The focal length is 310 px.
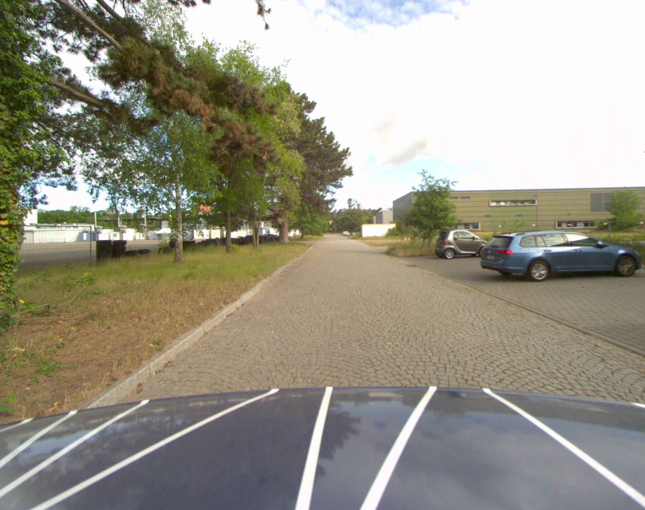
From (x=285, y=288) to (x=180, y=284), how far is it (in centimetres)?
294

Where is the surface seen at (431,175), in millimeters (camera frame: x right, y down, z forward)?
(7093, -5098, 19180)

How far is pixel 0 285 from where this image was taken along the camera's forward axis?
396 centimetres

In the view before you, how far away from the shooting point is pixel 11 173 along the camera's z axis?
3748mm

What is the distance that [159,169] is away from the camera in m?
13.3

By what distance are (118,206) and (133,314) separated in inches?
378

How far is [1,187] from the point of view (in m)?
3.73

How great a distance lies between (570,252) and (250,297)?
363 inches

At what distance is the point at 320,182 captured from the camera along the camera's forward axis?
22.7 meters

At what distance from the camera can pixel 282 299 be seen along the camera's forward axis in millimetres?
7987

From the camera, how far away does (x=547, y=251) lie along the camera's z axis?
8818 mm

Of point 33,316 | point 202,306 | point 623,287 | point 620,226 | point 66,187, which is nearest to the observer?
point 33,316

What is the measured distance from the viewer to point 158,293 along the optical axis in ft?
23.4

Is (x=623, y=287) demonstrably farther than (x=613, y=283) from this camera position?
No

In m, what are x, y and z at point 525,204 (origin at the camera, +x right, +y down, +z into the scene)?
(47.27, -11.70, 69.01)

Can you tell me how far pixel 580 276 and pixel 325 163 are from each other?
63.1ft

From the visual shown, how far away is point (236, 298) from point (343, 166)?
2230cm

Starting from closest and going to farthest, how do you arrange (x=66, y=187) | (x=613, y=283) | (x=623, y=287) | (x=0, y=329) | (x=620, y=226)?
(x=0, y=329), (x=623, y=287), (x=613, y=283), (x=66, y=187), (x=620, y=226)

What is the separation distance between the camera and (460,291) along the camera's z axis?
8680 mm

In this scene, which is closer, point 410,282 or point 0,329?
point 0,329

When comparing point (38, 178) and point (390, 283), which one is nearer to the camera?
point (38, 178)

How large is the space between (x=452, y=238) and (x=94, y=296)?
15.3m

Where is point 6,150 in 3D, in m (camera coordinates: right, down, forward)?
(-3.90, -1.30, 3.83)
